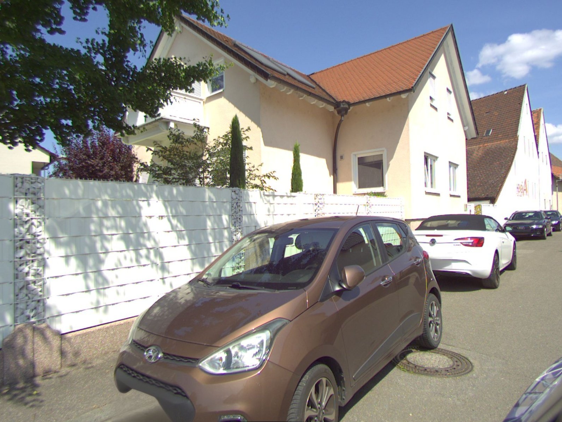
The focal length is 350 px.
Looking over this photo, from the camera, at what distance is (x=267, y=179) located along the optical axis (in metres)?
10.1

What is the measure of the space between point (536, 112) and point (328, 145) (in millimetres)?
32444

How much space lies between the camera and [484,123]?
91.5 feet

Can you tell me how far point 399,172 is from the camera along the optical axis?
11489 mm

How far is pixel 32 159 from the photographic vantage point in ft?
81.6

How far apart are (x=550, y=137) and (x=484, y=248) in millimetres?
38374

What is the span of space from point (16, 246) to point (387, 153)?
1064cm

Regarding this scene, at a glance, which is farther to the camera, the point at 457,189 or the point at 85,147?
the point at 457,189

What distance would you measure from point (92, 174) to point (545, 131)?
128 feet

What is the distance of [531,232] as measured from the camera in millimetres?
17677

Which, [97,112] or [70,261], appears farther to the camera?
[97,112]

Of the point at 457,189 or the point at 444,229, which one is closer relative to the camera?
the point at 444,229

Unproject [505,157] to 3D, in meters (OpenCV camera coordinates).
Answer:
(14.55, -3.35, 23.22)

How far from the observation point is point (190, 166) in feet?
27.0

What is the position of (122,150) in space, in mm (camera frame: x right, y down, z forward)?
(-6254, -2281, 13469)

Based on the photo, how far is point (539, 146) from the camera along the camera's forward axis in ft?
100

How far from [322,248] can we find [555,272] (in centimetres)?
680

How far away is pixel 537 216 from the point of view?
785 inches

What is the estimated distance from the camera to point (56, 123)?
565 centimetres

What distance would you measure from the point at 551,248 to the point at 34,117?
16176 mm

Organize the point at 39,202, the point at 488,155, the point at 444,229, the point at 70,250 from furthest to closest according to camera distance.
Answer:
1. the point at 488,155
2. the point at 444,229
3. the point at 70,250
4. the point at 39,202

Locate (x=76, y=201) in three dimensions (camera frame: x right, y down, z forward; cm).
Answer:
(-230, -11, 382)

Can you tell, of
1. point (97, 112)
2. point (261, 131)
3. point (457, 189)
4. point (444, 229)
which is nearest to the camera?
point (97, 112)
